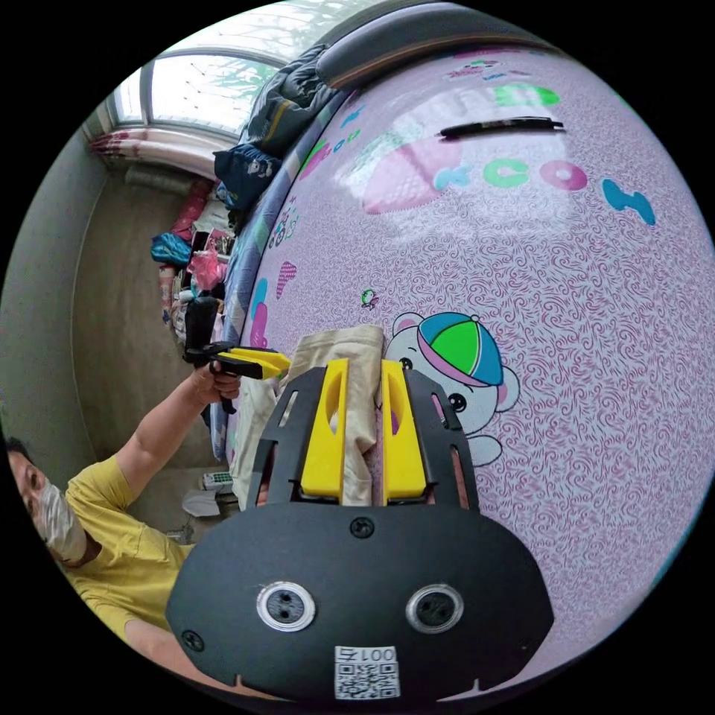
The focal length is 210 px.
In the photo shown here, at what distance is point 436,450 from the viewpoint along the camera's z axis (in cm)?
6.9

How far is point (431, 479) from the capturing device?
2.39 inches

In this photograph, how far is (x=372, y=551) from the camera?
3.9cm

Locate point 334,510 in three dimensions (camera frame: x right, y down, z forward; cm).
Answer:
(-0.7, 3.8, 4.8)

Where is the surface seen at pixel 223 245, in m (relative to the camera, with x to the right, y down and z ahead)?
(-0.987, -0.874, 1.195)

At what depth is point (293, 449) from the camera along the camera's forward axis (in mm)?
70

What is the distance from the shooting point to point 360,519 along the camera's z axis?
0.047 m

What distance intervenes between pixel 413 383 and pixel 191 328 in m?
0.312

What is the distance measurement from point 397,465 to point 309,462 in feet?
0.098

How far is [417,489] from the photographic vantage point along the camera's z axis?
59 millimetres

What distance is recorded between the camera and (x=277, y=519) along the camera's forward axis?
44 millimetres

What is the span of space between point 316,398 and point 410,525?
0.062m

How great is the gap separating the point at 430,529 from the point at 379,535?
0.044 ft

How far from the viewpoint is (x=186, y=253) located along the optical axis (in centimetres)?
159.9

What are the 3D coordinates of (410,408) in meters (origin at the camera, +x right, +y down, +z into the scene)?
(0.022, 0.018, 0.086)

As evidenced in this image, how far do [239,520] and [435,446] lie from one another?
6.8cm

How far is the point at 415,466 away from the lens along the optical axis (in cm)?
6.6
